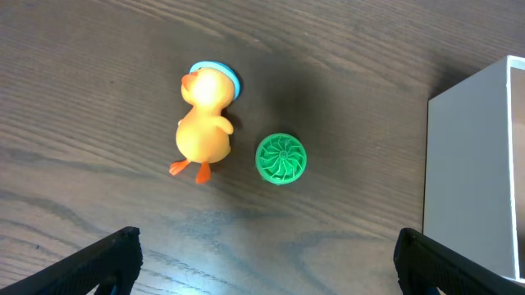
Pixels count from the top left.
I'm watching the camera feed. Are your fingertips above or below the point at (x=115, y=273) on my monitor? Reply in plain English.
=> In the picture, the fingertips are above the point at (x=115, y=273).
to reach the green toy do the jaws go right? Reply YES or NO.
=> YES.
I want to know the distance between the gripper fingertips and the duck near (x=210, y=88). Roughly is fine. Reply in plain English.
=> Right now, the duck is 19 cm from the gripper tips.
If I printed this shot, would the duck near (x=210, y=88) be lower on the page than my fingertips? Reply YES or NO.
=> NO.
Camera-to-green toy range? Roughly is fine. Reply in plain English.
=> From the lens, the green toy is about 27 cm away.
